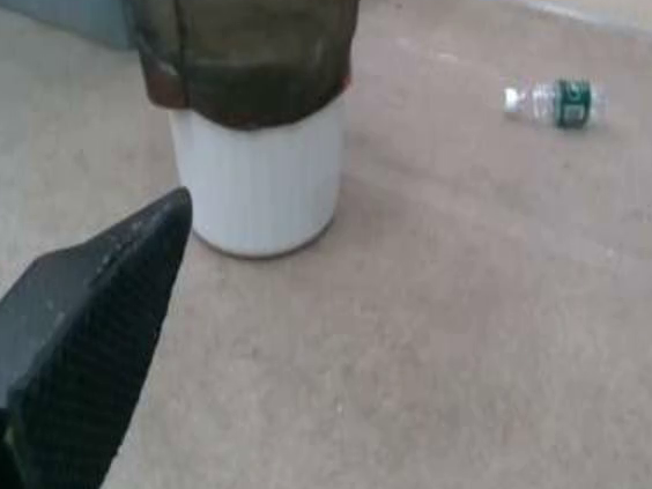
Relative to the camera, pixel [219, 127] sits at a depth of 60.5 centimetres.
The trash bin at pixel [257, 173] lies at roughly 63.0 centimetres from the camera.
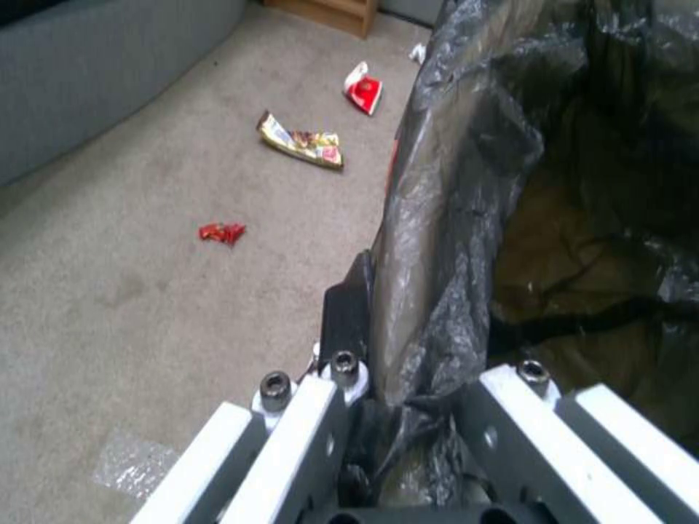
Relative to the camera, the carpet at pixel [109, 306] sits at a depth of 47.5 centimetres.
The wrapper at pixel [300, 141] lies at roughly 79.9 centimetres from the camera.
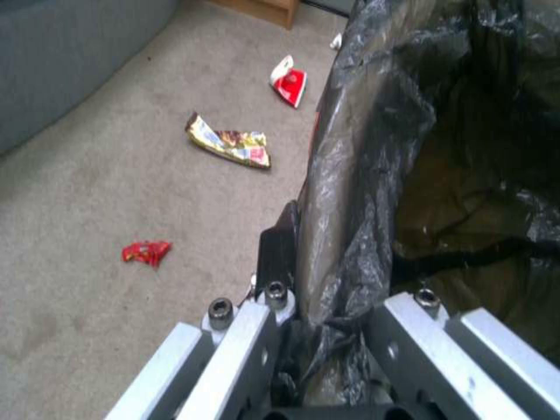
Relative to the camera, the multicoloured wrapper at pixel [230, 143] sits at a depth of 65.2 centimetres.
Pixel [37, 145] lies at roughly 54.4 centimetres from the camera.
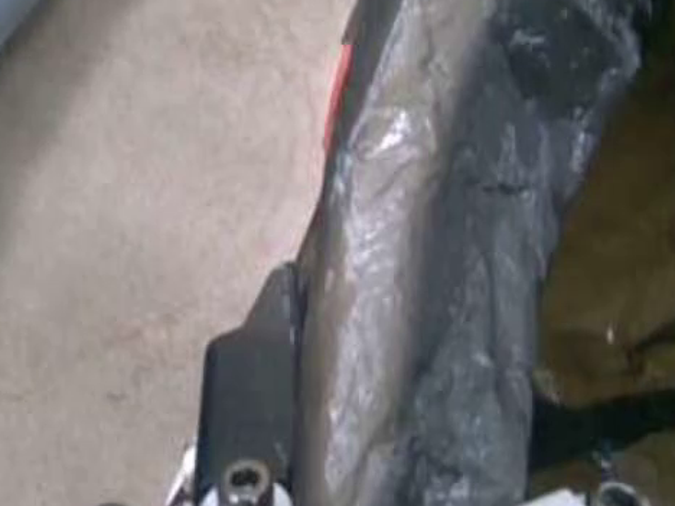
Relative to the camera, pixel [551, 101] sits at a depth of 13.8 centimetres.
Pixel [140, 3] lies at roughly 67.1 centimetres from the camera.
